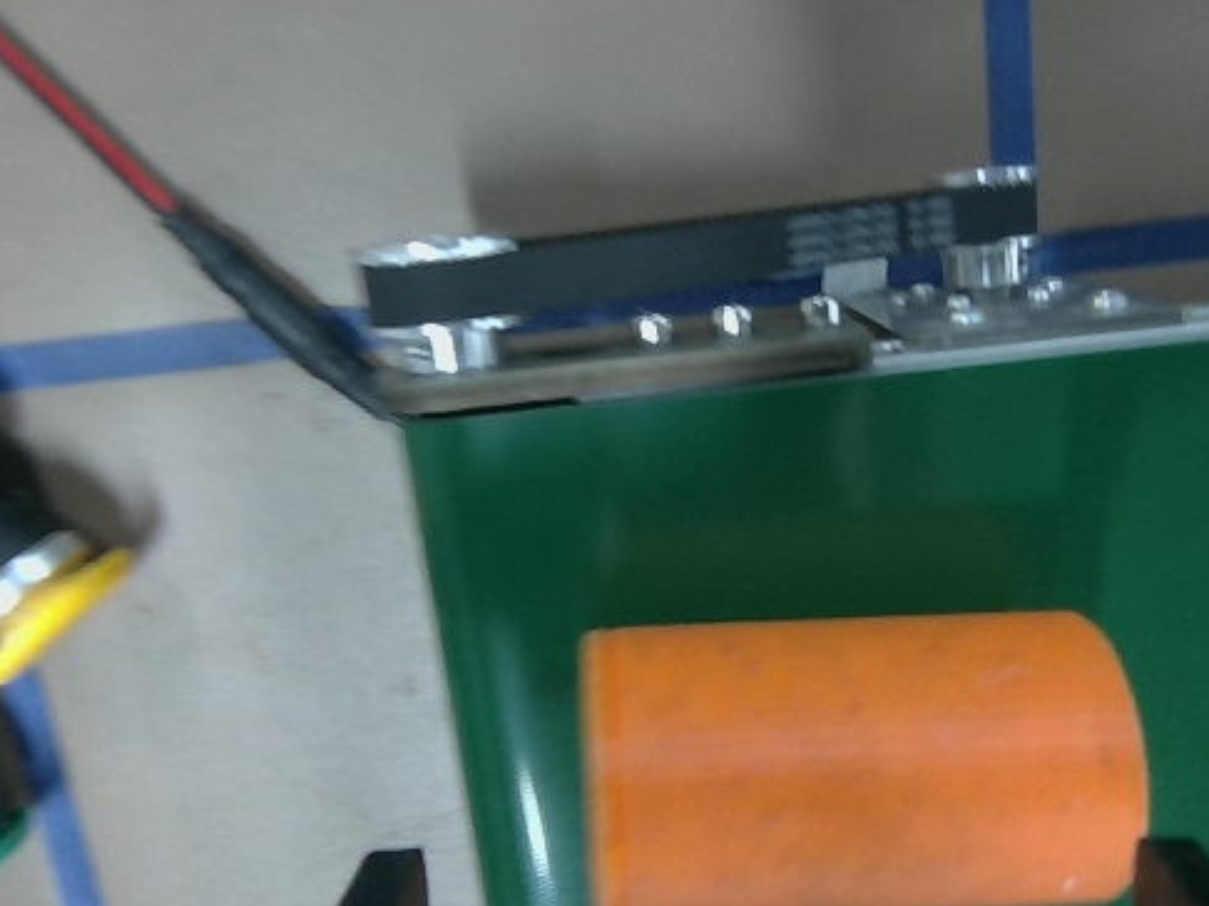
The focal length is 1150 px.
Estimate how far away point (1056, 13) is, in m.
0.259
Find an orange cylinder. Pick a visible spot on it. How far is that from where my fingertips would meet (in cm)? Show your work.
Where the fingertips would meet: at (770, 869), depth ≈ 16.0 cm
Orange cylinder: at (792, 772), depth ≈ 19.0 cm
Forward = object depth − fingertip depth = 19.0 − 16.0 = 3.0 cm
Right of the fingertips ≈ 0.6 cm
Down from the fingertips ≈ -0.5 cm
Total distance = √(forward² + right² + down²) = √(3.0² + 0.6² + (-0.5)²) = 3.1 cm
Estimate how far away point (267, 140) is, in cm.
25.9
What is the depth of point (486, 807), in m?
0.223
